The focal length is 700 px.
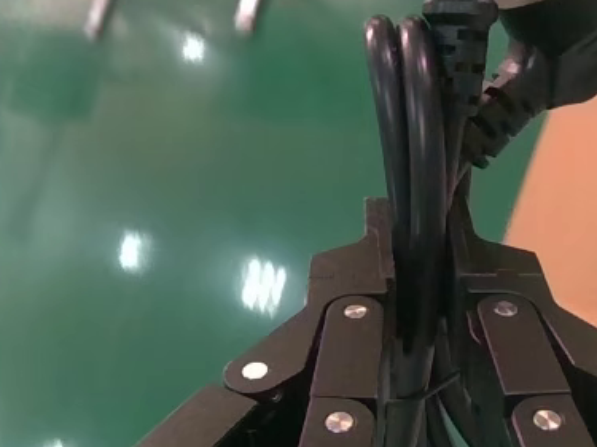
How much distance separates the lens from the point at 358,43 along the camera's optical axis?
1.697m

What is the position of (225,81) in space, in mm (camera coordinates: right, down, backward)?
(-198, -396, -1965)

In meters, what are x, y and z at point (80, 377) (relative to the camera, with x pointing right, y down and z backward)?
(-0.597, 0.429, -1.999)

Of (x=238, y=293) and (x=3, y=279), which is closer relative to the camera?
(x=238, y=293)

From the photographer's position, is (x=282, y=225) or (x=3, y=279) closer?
(x=282, y=225)

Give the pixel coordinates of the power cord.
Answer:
(421,145)

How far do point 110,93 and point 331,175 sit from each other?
3.233 feet

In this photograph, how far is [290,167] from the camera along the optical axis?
1.727 m

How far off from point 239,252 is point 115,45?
99.5 cm

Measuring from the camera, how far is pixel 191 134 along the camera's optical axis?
1.991 m

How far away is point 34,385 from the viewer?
2.116m

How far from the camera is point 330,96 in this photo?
171.2cm

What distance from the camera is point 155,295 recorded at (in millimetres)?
1900

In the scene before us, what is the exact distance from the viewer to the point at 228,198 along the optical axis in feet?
6.012

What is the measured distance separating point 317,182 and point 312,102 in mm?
220

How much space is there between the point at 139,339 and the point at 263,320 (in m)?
0.426

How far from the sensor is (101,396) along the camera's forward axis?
1.922m
